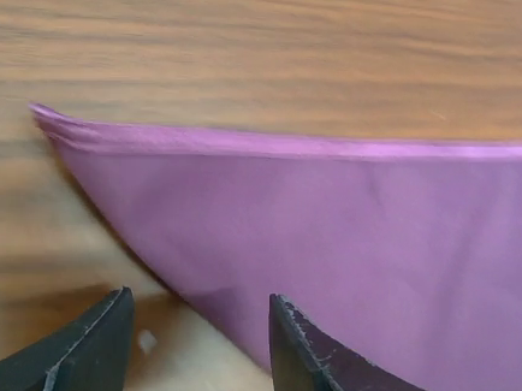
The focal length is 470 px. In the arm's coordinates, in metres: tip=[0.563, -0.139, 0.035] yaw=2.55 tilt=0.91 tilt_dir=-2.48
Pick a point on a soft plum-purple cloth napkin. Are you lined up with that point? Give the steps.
Soft plum-purple cloth napkin: pixel (446, 259)
Where the gripper would land if it went straight down: (182, 297)
Offset right in the picture ≈ 0.127 m
Offset up in the picture ≈ 0.010 m
Picture right, in the arm's axes = (cos(yaw), sin(yaw)) = (cos(2.55), sin(2.55)) = (-0.830, 0.558)
Picture up, in the arm's axes = (-sin(yaw), cos(yaw)) = (-0.558, -0.830)
Move = offset right × picture right + offset up × picture up = 0.127 × (-0.830, 0.558) + 0.010 × (-0.558, -0.830) = (-0.111, 0.063) m
New position = tip + move = (0.563, -0.139) + (-0.111, 0.063) = (0.452, -0.076) m
Length of the move = √((-0.111)² + 0.063²) = 0.128 m
Lined up (within 0.02 m)? 0.128 ≥ 0.02, so no
